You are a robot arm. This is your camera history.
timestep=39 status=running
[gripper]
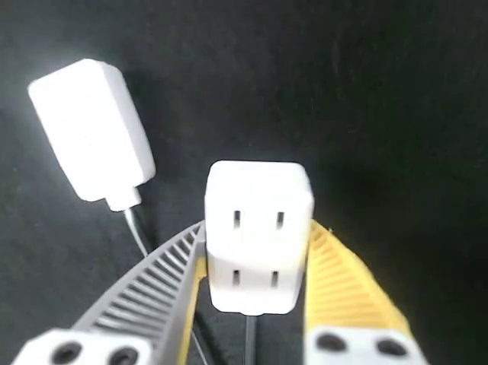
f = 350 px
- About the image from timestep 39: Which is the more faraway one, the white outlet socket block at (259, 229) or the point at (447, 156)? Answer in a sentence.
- Out of the white outlet socket block at (259, 229) and the point at (447, 156), the one further from the camera is the point at (447, 156).
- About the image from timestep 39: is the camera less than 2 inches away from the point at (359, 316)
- no
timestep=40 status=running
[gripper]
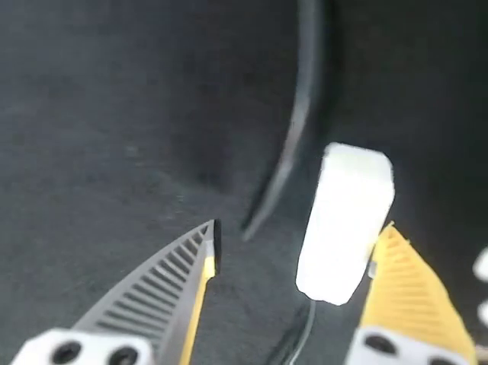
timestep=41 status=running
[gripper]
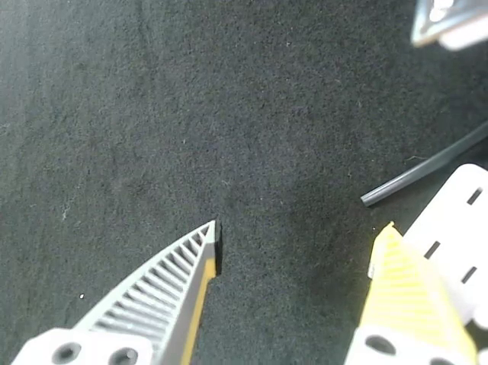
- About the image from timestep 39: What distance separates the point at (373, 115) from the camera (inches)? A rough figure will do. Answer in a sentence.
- Relative to the camera, the point at (373, 115) sits at a depth of 5 inches.
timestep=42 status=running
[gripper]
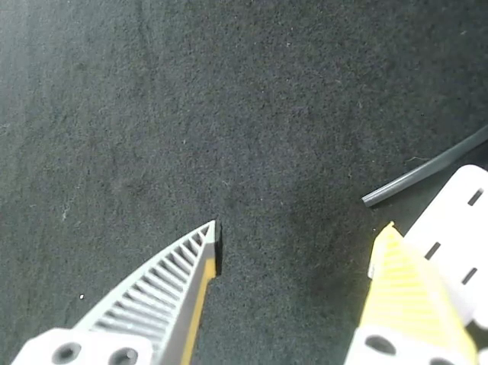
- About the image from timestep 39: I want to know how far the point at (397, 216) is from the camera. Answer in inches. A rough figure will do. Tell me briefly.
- The depth of the point at (397, 216) is 5 inches.
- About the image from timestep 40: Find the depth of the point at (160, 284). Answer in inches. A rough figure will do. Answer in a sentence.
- From where the picture was taken, the point at (160, 284) is about 4 inches away.
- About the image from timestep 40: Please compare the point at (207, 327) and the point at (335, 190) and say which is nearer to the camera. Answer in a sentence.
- Of the point at (207, 327) and the point at (335, 190), nearest the camera position is the point at (335, 190).
